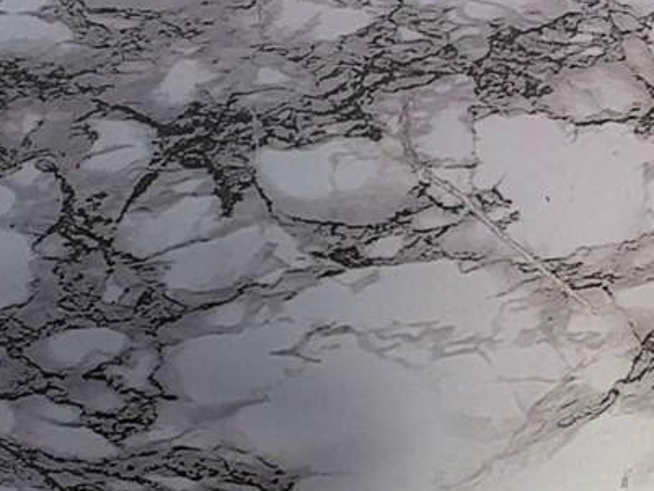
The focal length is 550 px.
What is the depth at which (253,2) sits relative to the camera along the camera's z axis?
14.5cm

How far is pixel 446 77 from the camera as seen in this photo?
146mm

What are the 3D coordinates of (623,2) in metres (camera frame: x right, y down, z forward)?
(0.103, -0.087, 0.161)

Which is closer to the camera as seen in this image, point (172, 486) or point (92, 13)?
point (172, 486)

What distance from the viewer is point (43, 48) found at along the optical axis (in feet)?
0.448

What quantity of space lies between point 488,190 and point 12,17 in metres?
0.147

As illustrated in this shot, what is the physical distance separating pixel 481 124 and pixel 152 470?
123 millimetres

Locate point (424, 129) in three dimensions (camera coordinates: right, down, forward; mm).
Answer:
(26, -31, 142)

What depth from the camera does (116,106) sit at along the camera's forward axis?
13.5 cm

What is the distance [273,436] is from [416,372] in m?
0.038

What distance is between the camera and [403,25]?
0.486 feet

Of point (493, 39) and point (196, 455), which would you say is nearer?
point (196, 455)

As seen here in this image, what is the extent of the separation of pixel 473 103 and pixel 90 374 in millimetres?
122

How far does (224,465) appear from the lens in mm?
120

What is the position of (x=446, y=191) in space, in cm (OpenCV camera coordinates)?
(3.1, -1.4, 13.9)

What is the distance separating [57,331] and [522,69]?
0.145 m

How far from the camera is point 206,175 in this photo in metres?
0.134

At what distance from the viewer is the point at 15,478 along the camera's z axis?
0.114 m

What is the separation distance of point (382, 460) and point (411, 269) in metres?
0.047

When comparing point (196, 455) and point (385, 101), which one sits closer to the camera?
point (196, 455)

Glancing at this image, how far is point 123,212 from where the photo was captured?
0.426ft
